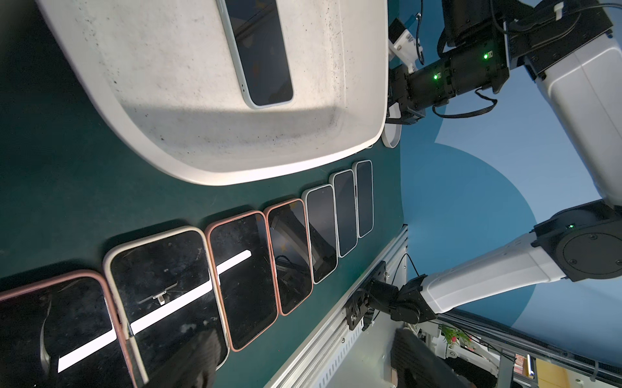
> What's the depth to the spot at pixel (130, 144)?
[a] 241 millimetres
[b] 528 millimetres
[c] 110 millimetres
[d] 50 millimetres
[c] 110 millimetres
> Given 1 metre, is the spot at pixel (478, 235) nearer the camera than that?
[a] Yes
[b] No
[a] Yes
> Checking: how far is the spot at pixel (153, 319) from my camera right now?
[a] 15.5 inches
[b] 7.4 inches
[b] 7.4 inches
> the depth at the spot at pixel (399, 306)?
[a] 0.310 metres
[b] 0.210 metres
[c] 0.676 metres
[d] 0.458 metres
[d] 0.458 metres
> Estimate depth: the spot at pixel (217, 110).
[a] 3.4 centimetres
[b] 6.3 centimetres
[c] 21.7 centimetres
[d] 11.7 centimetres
[c] 21.7 centimetres
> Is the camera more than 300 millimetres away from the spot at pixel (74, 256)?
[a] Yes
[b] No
[b] No
